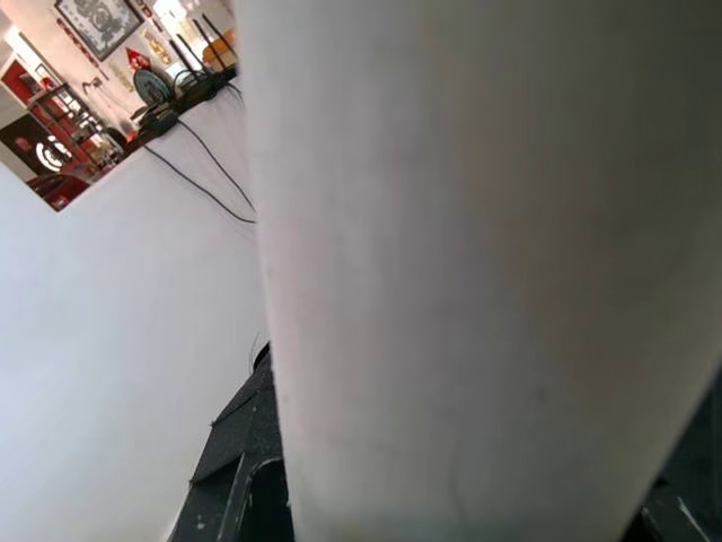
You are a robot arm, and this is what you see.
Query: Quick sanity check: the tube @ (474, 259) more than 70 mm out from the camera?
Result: Nope.
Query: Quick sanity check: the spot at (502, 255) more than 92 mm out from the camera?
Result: Nope.
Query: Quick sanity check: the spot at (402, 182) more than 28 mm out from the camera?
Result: Yep.
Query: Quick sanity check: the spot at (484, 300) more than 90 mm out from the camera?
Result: Nope.
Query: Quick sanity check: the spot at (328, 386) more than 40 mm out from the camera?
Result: Yep.
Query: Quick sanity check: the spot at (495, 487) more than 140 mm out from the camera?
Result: Nope.
